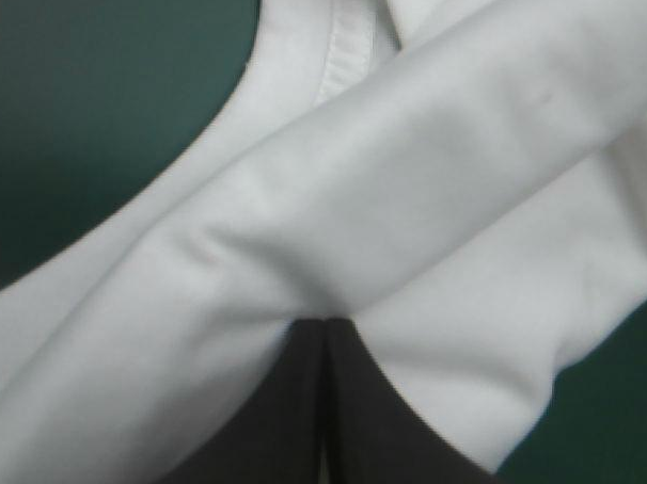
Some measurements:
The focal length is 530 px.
[INFO] pixel (x=580, y=178) depth value: 5.6 inches.
[INFO] camera-to-pixel (x=225, y=60) distance: 4.4 inches.
[INFO] pixel (x=153, y=85) depth estimate: 4.3 inches.
[INFO] pixel (x=207, y=245) distance to camera: 4.0 inches.
[INFO] distance from camera to pixel (x=51, y=74): 4.0 inches.
[INFO] pixel (x=248, y=210) depth (from camera): 4.0 inches.
[INFO] depth at pixel (x=445, y=63): 4.4 inches.
